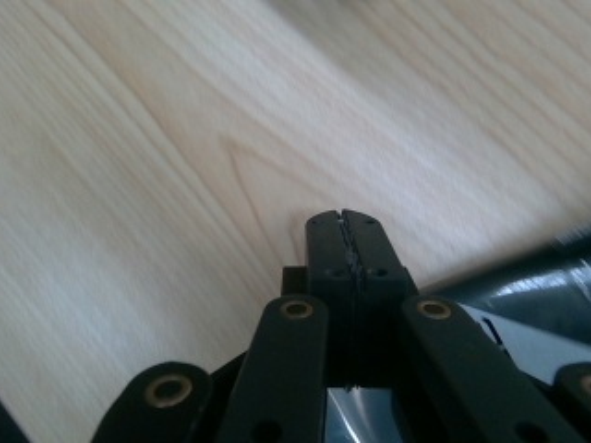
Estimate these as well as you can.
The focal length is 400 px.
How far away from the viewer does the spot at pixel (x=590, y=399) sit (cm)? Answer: 5.1
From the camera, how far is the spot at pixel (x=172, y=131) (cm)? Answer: 12.4
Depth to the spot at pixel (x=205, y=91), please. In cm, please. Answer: 12.4
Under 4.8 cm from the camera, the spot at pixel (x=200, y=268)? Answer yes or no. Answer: no
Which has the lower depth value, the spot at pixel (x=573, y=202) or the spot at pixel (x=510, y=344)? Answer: spot at pixel (x=510, y=344)
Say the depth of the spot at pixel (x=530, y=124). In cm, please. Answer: 11.3
